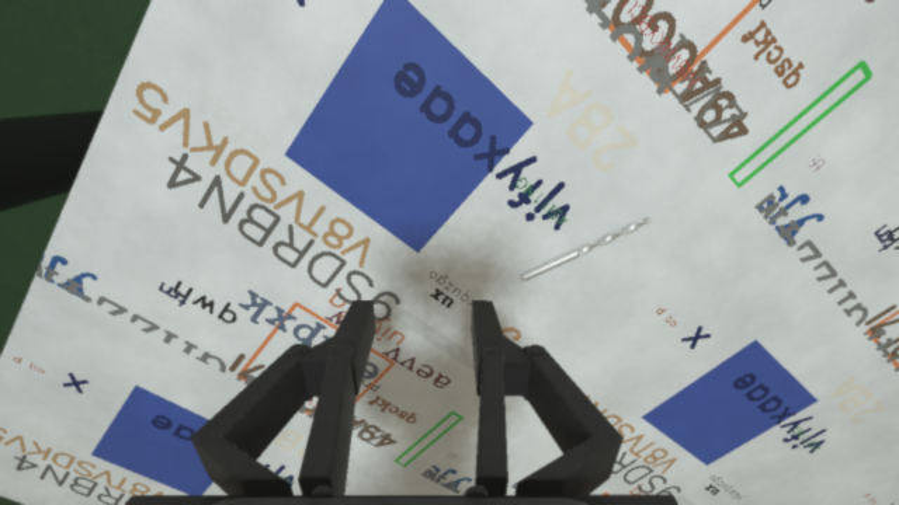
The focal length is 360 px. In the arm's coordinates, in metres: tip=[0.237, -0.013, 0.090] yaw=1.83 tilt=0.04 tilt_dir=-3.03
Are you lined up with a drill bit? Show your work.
Drill bit: pixel (582, 250)
Going straight down, the gripper lands at: (429, 252)
Error right in the picture ≈ 0.092 m
Error up in the picture ≈ 0.004 m
Picture right, in the arm's axes = (cos(yaw), sin(yaw)) = (cos(1.83), sin(1.83)) = (-0.256, 0.967)
Picture up, in the arm's axes = (-sin(yaw), cos(yaw)) = (-0.967, -0.256)
Move = error right × picture right + error up × picture up = 0.092 × (-0.256, 0.967) + 0.004 × (-0.967, -0.256) = (-0.027, 0.088) m
Target = tip + move = (0.237, -0.013) + (-0.027, 0.088) = (0.210, 0.075) m
Length of the move = √((-0.027)² + 0.088²) = 0.092 m
Lined up (within 0.02 m)? 0.092 ≥ 0.02, so no
